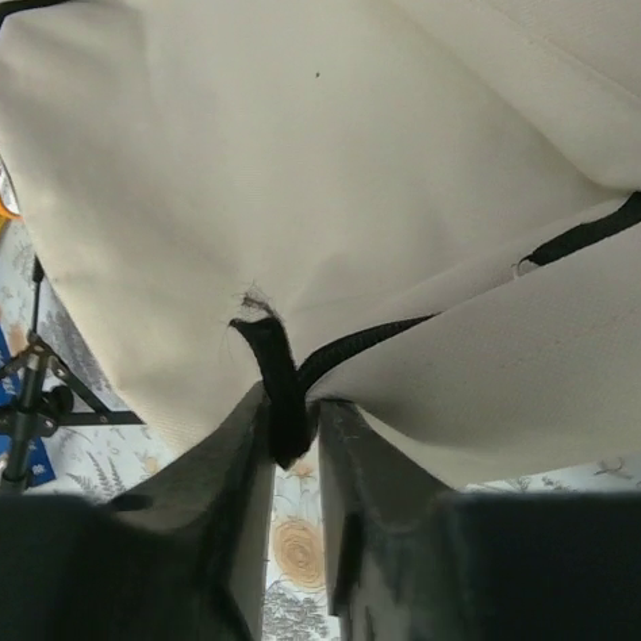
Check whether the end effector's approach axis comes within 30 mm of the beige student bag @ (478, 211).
No

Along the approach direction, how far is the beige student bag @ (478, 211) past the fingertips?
In the pointing direction, the distance still to close between the jaws and the beige student bag @ (478, 211) is 8.0 cm.

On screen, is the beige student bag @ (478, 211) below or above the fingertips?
The beige student bag @ (478, 211) appears above the fingertips in the image.

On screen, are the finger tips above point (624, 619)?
Yes.

